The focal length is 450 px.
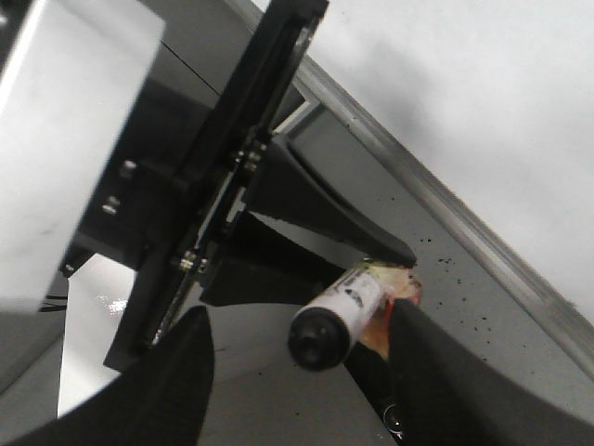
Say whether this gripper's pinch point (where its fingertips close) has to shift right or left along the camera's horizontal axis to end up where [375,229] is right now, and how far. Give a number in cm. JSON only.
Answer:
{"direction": "right", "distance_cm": 3.0}

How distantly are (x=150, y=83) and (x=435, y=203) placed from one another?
164 mm

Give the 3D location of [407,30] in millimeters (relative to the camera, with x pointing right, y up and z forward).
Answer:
(56, 95, 237)

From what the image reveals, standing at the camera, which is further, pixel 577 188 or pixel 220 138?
pixel 577 188

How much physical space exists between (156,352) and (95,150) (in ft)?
0.137

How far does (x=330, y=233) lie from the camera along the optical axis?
17.1 centimetres

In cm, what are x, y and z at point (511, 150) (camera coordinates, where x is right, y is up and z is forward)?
(9.5, 2.8, 20.5)

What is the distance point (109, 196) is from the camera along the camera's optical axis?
0.490ft

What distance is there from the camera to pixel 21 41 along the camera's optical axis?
0.078m

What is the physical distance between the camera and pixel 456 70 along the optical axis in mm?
218

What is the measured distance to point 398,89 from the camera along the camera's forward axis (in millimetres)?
257

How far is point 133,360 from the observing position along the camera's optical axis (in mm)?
181

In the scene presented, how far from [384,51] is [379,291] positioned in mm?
157

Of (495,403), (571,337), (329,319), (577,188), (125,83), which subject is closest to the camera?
(495,403)

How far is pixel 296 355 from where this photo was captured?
0.392 ft

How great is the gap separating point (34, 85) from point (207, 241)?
0.094 metres

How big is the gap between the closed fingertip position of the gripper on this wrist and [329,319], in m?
0.008

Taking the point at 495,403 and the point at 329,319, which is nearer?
the point at 495,403

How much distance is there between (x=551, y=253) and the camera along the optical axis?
20.4 cm

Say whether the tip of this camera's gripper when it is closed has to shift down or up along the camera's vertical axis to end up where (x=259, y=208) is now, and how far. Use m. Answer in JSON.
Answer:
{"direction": "up", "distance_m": 0.034}

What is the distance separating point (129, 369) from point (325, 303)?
0.190 ft

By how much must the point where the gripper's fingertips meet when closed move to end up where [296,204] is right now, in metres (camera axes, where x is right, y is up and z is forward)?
(-0.002, 0.035, 0.049)

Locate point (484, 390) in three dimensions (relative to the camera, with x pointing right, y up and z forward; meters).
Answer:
(0.030, -0.029, 0.074)

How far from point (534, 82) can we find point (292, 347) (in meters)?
0.148

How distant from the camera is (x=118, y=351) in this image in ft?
0.594

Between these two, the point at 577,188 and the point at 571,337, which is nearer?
the point at 577,188

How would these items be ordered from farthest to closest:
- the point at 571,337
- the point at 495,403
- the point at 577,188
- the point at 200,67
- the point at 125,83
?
the point at 200,67 → the point at 571,337 → the point at 577,188 → the point at 125,83 → the point at 495,403
